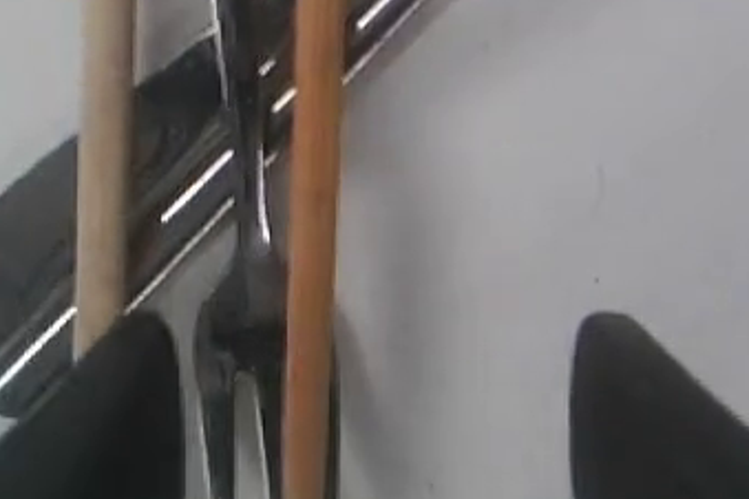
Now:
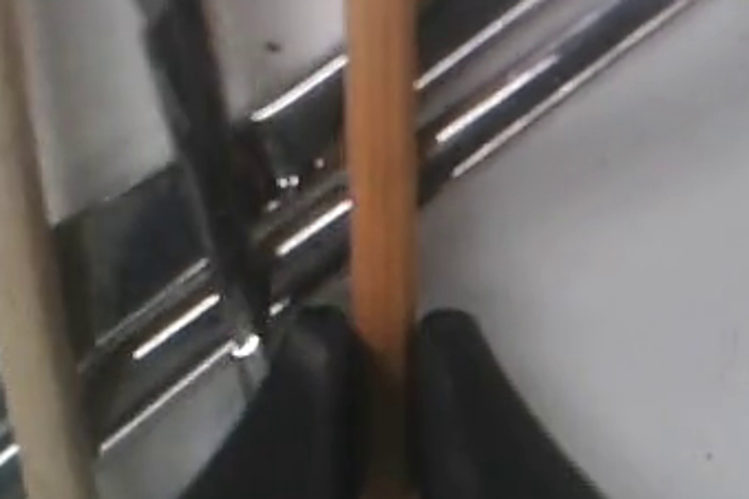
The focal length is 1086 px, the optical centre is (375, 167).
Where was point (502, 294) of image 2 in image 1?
[423, 169]
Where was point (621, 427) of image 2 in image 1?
[527, 266]
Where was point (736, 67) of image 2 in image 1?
out of view
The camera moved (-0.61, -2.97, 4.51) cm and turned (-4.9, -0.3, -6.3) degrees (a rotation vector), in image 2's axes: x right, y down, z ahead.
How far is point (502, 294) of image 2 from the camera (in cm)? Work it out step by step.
In image 1: (423, 169)
Lens distortion: small
With the camera's turn undone = (423, 169) rotated by (4.9, 0.3, 6.3) degrees = (433, 82)
Disparity in y = 82 − 294 = -212 px
Pixels from centre = 82 − 167 = -85 px
Depth = (focal length × move down − pixels from centre × move ahead) ÷ disparity = (1086 × (-2.97) − (-85) × 4.51) ÷ (-212) = (-3225.42 − (-383.35)) ÷ (-212) = -2842.07 ÷ (-212) = 13.4 cm
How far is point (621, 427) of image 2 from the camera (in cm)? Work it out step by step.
In image 1: (527, 266)
Lens distortion: small
With the camera's turn undone = (527, 266) rotated by (4.9, 0.3, 6.3) degrees = (525, 189)
Disparity in y = 189 − 427 = -238 px
Pixels from centre = 189 − 167 = 22 px
Depth = (focal length × move down − pixels from centre × move ahead) ÷ disparity = (1086 × (-2.97) − 22 × 4.51) ÷ (-238) = (-3225.42 − 99.22) ÷ (-238) = -3324.64 ÷ (-238) = 14.0 cm
